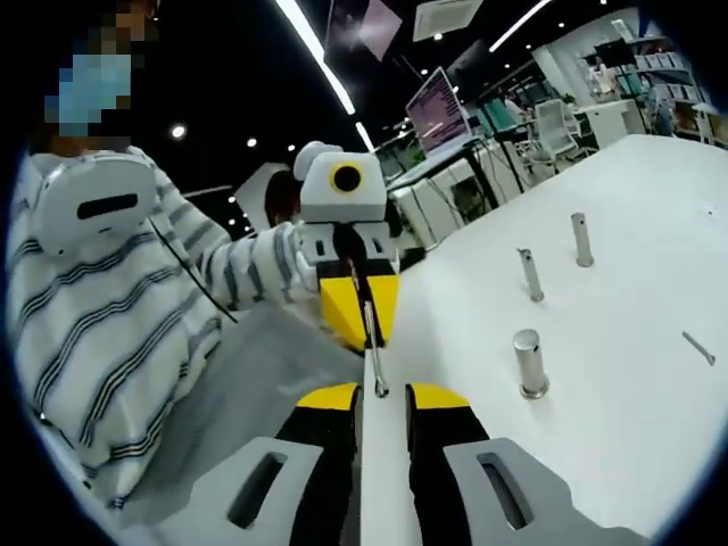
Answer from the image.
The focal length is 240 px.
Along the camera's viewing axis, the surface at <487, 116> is 1377 mm out.
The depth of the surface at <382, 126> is 4732 mm.
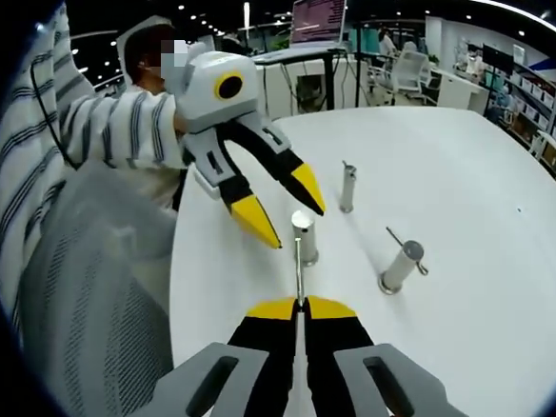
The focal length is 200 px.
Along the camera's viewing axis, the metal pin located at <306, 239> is 171 mm out.
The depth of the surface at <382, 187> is 266 mm.
